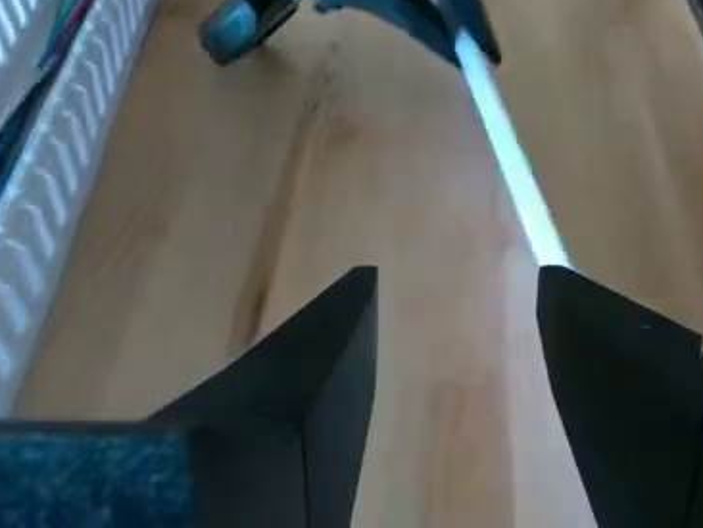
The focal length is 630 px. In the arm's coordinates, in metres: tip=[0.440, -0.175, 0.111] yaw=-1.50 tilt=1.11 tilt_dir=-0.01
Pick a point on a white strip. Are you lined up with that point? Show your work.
White strip: pixel (477, 64)
Going straight down, the gripper lands at: (373, 500)
Offset right in the image: about 0.033 m
Offset up in the image: about 0.160 m
Image right, in the arm's axes = (cos(yaw), sin(yaw)) = (cos(-1.50), sin(-1.50)) = (0.071, -0.997)
Image up, in the arm's axes = (-sin(yaw), cos(yaw)) = (0.997, 0.071)
Move = offset right * image right + offset up * image up = 0.033 * (0.071, -0.997) + 0.160 * (0.997, 0.071) = (0.162, -0.022) m
New position = tip + move = (0.440, -0.175) + (0.162, -0.022) = (0.602, -0.197) m
Distance to move = sqrt(0.162^2 + (-0.022)^2) = 0.163 m
Lined up (within 0.02 m)? 0.163 >= 0.02, so no
